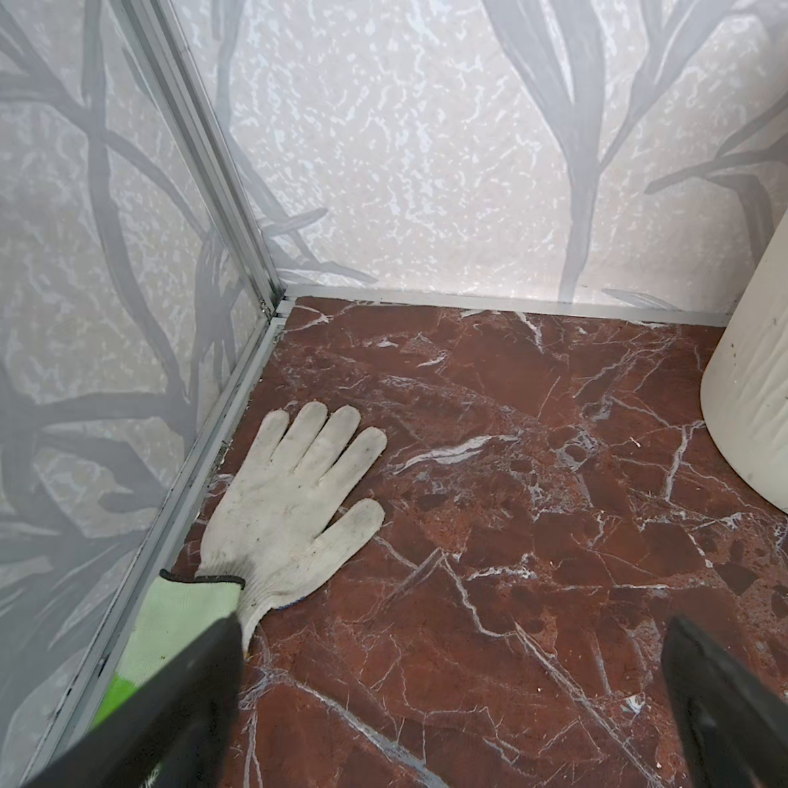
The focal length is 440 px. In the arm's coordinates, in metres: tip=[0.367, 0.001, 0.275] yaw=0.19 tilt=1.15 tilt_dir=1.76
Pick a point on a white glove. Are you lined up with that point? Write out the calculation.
White glove: at (267, 543)
Spot straight below the gripper: (455, 738)
Offset right in the image ≈ -0.153 m
Offset up in the image ≈ 0.124 m
Image right, in the arm's axes = (cos(yaw), sin(yaw)) = (cos(0.19), sin(0.19)) = (0.982, 0.189)
Image up, in the arm's axes = (-sin(yaw), cos(yaw)) = (-0.189, 0.982)
Move = offset right * image right + offset up * image up = -0.153 * (0.982, 0.189) + 0.124 * (-0.189, 0.982) = (-0.174, 0.093) m
Target = tip + move = (0.367, 0.001) + (-0.174, 0.093) = (0.193, 0.094) m
Length of the move = sqrt((-0.174)^2 + 0.093^2) = 0.197 m
Lined up (within 0.02 m)? 0.197 >= 0.02, so no
